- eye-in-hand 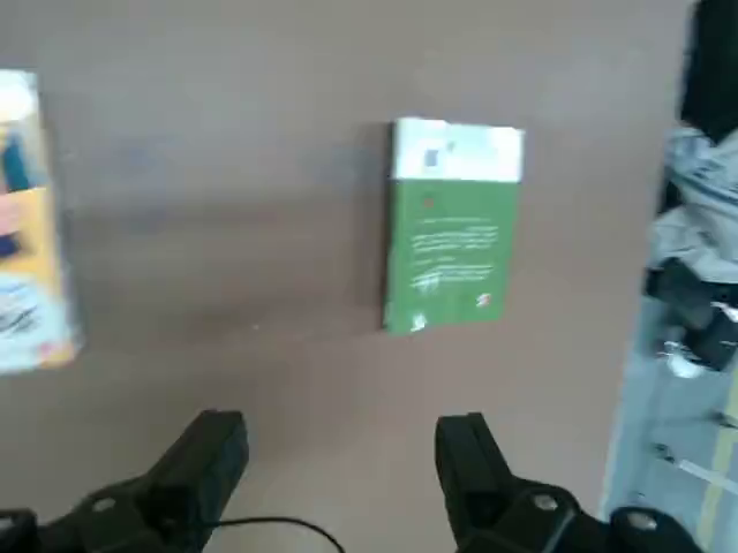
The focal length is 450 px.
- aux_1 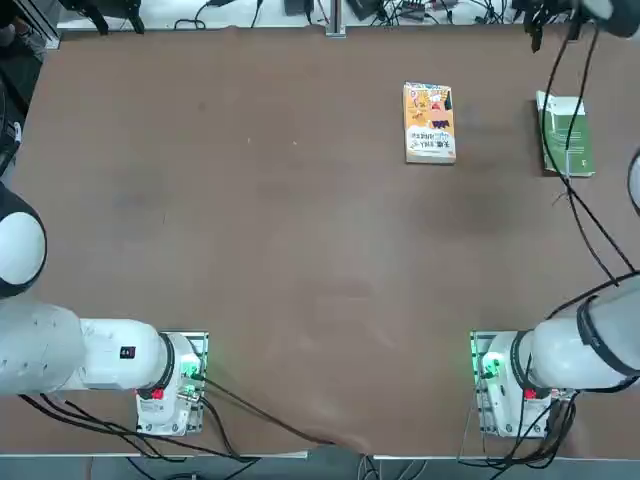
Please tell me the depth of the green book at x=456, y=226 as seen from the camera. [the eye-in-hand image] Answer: The distance from the camera to the green book at x=456, y=226 is 531 millimeters.
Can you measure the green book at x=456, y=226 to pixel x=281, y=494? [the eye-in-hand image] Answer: A straight line from the green book at x=456, y=226 to pixel x=281, y=494 would be 396 millimeters long.
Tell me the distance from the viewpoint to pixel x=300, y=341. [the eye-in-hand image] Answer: The range from the camera to pixel x=300, y=341 is 514 millimeters.
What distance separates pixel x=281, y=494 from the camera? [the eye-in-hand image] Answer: Measured from the camera, pixel x=281, y=494 is 555 millimeters away.
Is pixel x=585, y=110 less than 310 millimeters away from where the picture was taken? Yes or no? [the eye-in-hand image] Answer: No
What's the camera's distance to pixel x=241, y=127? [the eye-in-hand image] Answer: The picture puts pixel x=241, y=127 at a depth of 432 millimeters.
